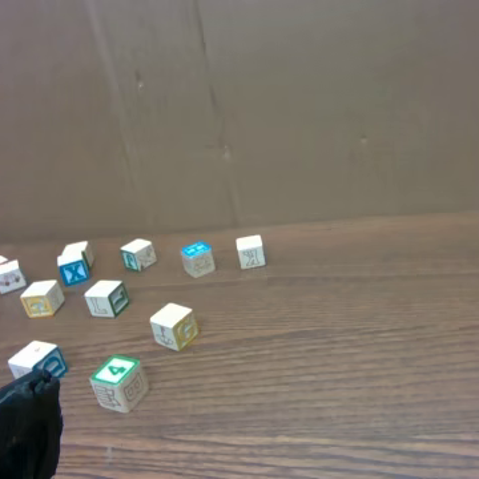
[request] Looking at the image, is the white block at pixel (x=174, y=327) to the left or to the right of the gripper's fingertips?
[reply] left
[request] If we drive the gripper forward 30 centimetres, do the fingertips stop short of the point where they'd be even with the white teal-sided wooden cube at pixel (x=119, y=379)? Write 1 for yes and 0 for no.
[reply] 0
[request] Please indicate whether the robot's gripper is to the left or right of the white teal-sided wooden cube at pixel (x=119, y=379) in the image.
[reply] right
